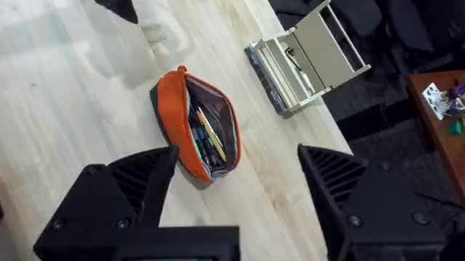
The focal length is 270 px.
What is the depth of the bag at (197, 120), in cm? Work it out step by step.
True size ≈ 21.8 cm
Edges: (168, 72), (229, 171)
Size in the image = √((229 − 168)² + (171 − 72)²) = 116 px
Depth = focal length × true size / size in the image = 270 × 21.8 / 116 = 50.7 cm
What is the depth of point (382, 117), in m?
1.439
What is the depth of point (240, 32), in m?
0.696
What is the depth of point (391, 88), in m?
2.541
